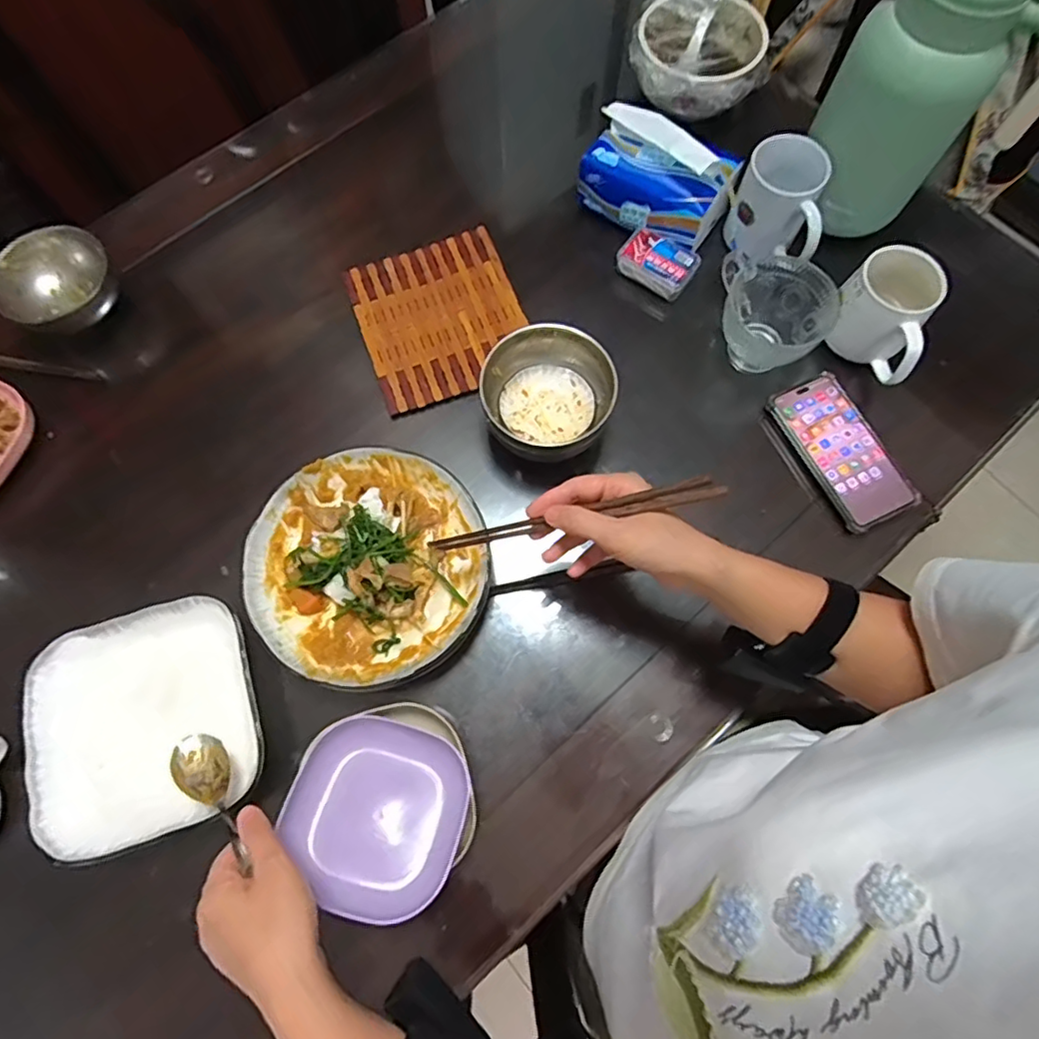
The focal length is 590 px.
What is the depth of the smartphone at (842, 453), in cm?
61.1
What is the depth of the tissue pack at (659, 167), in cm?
66.5
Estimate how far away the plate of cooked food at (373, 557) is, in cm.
56.0
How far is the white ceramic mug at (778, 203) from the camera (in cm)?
65.7
